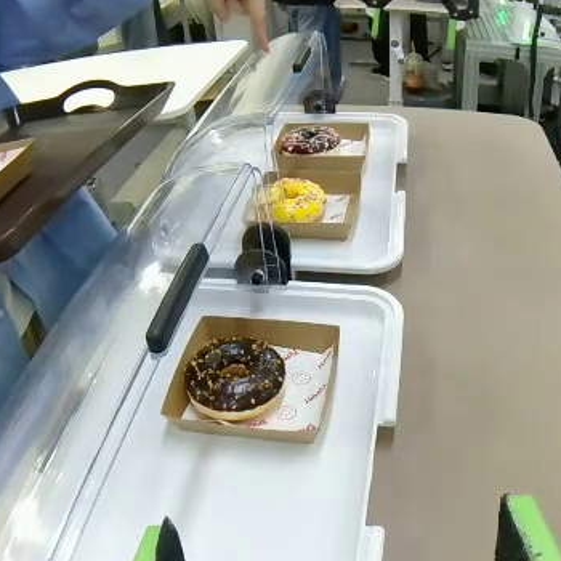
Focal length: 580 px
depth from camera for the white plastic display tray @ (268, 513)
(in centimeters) 45.4 cm or so.
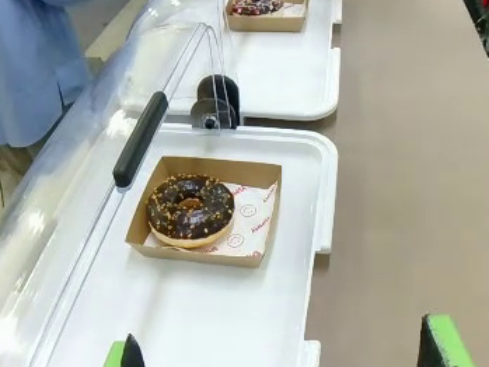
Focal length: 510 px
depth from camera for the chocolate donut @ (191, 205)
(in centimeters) 54.6 cm or so.
